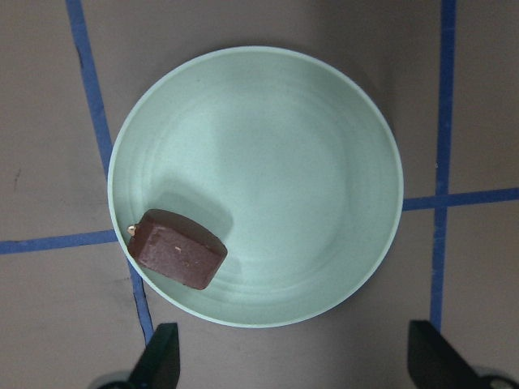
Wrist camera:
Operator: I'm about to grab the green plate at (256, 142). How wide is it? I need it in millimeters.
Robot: 197 mm
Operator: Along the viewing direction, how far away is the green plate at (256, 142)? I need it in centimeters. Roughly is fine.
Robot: 27 cm
